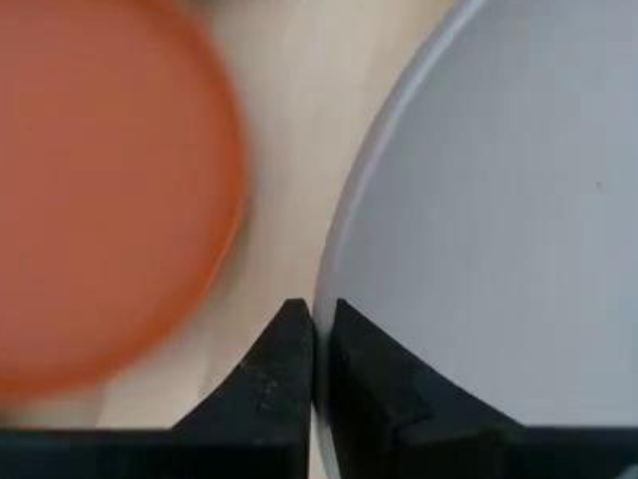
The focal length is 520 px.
Prompt: How far does the camera sit from the surface at (519, 166)? I need it in centimetres. Format: JSON
Response: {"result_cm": 12.3}

Prompt: distance camera the surface at (270, 406)
I need it in centimetres. Format: JSON
Response: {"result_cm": 6.3}

Prompt: Say the depth of the orange plate near (18, 171). I need it in centimetres. Format: JSON
Response: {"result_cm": 23.5}

Prompt: Let me know the depth of the surface at (405, 11). I need it in centimetres. Format: JSON
Response: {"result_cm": 25.5}

Prompt: the depth at the grey plate near (563, 213)? I need it in centimetres. Format: JSON
Response: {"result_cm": 13.1}

Prompt: From the camera, how far is the surface at (433, 205)? I need it in centimetres. Format: JSON
Response: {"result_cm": 11.7}

Prompt: what is distance of the surface at (144, 55) to the camera
I need it in centimetres. Format: JSON
Response: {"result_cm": 23.7}

